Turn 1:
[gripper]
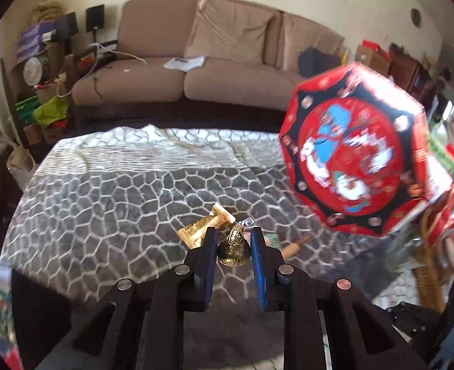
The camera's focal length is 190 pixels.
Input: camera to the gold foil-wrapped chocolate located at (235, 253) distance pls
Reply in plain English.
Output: Maybe 111 millimetres.
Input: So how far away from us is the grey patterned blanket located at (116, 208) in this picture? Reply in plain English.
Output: Close to 274 millimetres.
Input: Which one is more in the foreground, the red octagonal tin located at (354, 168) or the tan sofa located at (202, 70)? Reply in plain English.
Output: The red octagonal tin is in front.
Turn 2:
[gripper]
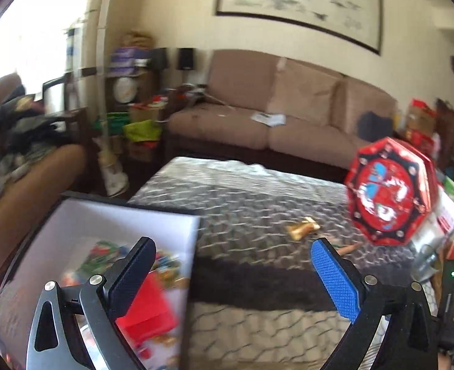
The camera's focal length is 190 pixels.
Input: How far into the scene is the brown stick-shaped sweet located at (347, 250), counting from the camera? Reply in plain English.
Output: Depth: 357 millimetres.
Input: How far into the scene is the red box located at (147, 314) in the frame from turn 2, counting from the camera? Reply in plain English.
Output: Estimated at 180 millimetres.
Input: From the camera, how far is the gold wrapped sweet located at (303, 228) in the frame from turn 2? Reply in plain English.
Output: Its depth is about 407 millimetres.
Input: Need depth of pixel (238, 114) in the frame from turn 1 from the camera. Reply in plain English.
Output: It's roughly 915 millimetres from the lens.
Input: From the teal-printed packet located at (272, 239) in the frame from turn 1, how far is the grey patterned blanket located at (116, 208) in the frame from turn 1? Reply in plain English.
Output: Around 253 millimetres, point to point.
